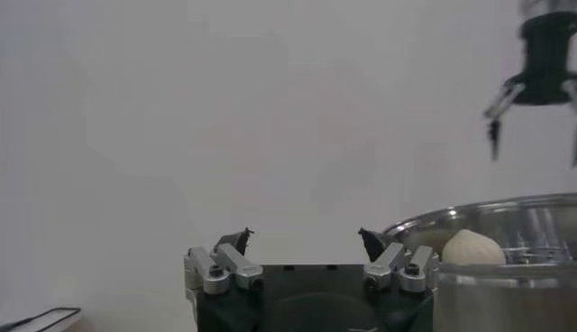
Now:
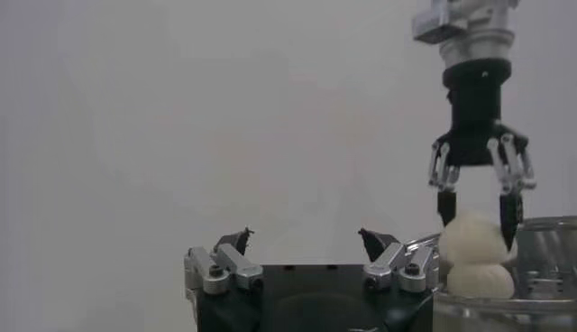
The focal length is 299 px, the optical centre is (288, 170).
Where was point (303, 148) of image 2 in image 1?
[303, 128]
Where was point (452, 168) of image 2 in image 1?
moved
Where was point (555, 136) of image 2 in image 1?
[553, 118]
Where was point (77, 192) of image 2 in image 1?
[78, 171]
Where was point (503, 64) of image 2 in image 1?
moved
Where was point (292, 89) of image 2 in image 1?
[292, 69]
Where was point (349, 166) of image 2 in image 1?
[348, 146]
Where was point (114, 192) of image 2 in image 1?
[115, 171]
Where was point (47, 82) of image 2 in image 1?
[45, 60]
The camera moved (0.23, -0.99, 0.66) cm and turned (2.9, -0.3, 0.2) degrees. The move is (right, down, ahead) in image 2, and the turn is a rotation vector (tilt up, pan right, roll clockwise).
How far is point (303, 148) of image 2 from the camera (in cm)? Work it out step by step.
Same point in image 1: (303, 128)
Lens distortion: small
Corrected for the turn = (303, 128) rotated by (-2.9, 0.3, -0.2) degrees = (304, 143)
Parallax in y = 143 - 148 = -5 px, too small to triangulate
Estimated depth ≈ 61.5 cm
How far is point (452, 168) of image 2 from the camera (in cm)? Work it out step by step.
Same point in image 1: it moved, so can't triangulate
Estimated depth ≈ 35.5 cm
